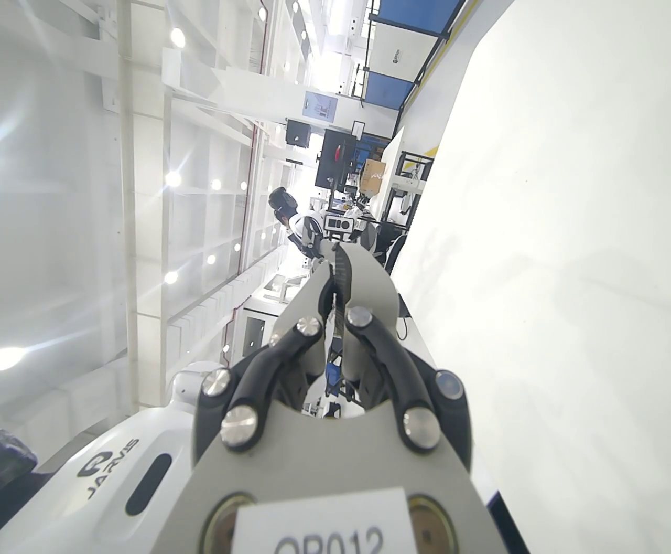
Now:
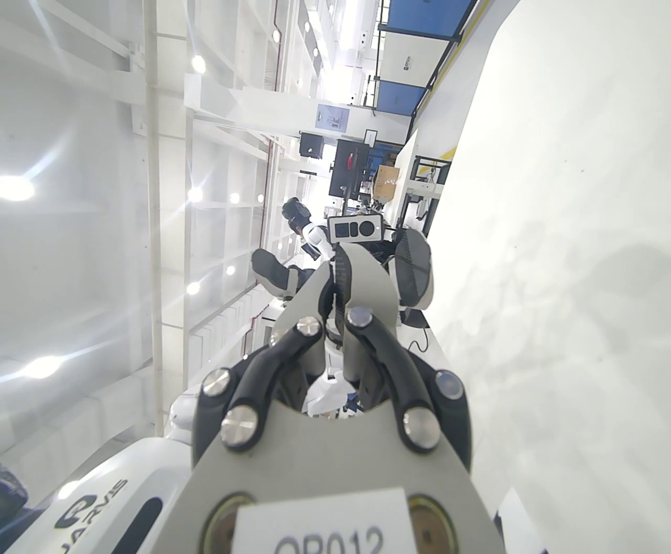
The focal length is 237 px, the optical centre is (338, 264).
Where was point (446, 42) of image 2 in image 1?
[435, 38]
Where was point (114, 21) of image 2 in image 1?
out of view
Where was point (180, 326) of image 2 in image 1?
[157, 316]
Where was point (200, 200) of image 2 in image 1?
[179, 185]
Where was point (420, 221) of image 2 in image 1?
[404, 216]
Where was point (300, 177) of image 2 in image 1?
[285, 166]
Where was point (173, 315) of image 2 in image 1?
[149, 304]
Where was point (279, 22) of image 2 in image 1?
[265, 0]
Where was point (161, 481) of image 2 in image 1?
[168, 441]
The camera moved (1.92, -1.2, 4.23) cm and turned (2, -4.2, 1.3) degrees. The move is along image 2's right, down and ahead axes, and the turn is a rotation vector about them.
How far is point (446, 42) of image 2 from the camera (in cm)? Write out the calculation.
Match in image 1: (435, 38)
Lens distortion: small
With the camera's turn undone = (435, 38) rotated by (-2, 4.2, -1.3) degrees = (447, 44)
Parallax in y = 44 - 42 = 2 px, too small to triangulate
Estimated depth: about 295.5 cm
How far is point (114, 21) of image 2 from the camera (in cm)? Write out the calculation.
Match in image 1: out of view, so can't triangulate
Estimated depth: about 320.6 cm
